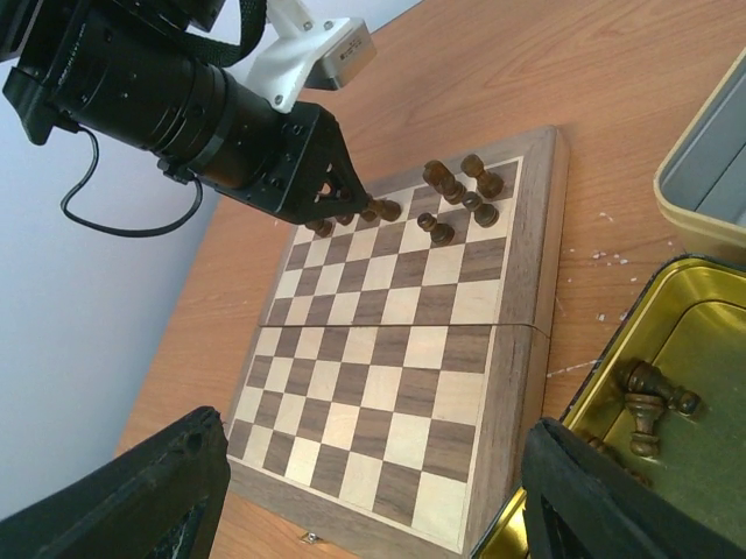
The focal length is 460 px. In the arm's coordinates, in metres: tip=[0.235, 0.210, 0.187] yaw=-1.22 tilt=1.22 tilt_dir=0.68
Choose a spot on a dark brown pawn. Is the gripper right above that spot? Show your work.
Dark brown pawn: pixel (441, 232)
Spot straight below the gripper: (642, 516)
Error right in the picture ≈ -0.065 m
Error up in the picture ≈ 0.180 m
Picture right, in the arm's axes = (cos(yaw), sin(yaw)) = (cos(-1.22), sin(-1.22)) = (0.344, -0.939)
Picture up, in the arm's axes = (-sin(yaw), cos(yaw)) = (0.939, 0.344)
Move = error right * picture right + error up * picture up = -0.065 * (0.344, -0.939) + 0.180 * (0.939, 0.344) = (0.147, 0.123) m
Goal = tip + move = (0.235, 0.210) + (0.147, 0.123) = (0.382, 0.333) m
Length of the move = sqrt(0.147^2 + 0.123^2) = 0.192 m
Lined up (within 0.02 m)? 0.192 >= 0.02, so no
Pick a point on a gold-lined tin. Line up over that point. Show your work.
Gold-lined tin: pixel (684, 326)
Spot straight below the gripper: (642, 516)
Error right in the picture ≈ 0.045 m
Error up in the picture ≈ 0.078 m
Picture right, in the arm's axes = (cos(yaw), sin(yaw)) = (cos(-1.22), sin(-1.22)) = (0.344, -0.939)
Picture up, in the arm's axes = (-sin(yaw), cos(yaw)) = (0.939, 0.344)
Move = error right * picture right + error up * picture up = 0.045 * (0.344, -0.939) + 0.078 * (0.939, 0.344) = (0.089, -0.015) m
Goal = tip + move = (0.235, 0.210) + (0.089, -0.015) = (0.324, 0.195) m
Length of the move = sqrt(0.089^2 + (-0.015)^2) = 0.090 m
Lined up before moving (within 0.02 m)? 0.090 >= 0.02, so no
